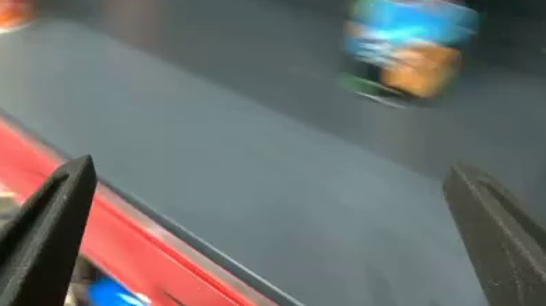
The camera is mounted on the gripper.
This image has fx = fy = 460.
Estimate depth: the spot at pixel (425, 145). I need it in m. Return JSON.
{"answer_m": 0.302}
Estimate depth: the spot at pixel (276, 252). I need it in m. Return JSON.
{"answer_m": 0.235}
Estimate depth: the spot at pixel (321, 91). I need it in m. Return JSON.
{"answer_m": 0.350}
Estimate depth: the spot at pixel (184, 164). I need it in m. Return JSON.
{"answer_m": 0.283}
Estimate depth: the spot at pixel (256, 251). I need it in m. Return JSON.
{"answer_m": 0.236}
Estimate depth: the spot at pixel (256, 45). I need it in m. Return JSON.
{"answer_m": 0.401}
